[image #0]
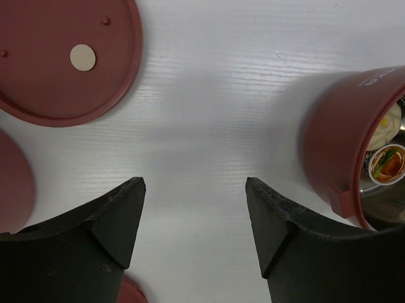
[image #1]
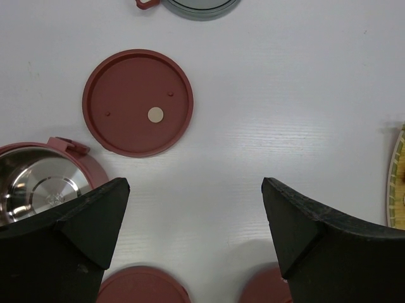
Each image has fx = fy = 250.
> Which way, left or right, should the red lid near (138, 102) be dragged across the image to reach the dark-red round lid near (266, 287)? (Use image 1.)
Right.
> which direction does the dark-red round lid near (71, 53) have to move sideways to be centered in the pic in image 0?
Right.
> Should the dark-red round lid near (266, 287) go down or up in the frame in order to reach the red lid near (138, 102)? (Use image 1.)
Up.
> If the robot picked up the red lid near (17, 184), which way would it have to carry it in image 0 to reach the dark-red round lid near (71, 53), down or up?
Up.
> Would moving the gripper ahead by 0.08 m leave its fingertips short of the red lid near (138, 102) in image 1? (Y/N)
Y.
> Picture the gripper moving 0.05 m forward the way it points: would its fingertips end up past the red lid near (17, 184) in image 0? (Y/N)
Y.
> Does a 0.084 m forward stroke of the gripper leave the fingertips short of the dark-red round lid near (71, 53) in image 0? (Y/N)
Y.
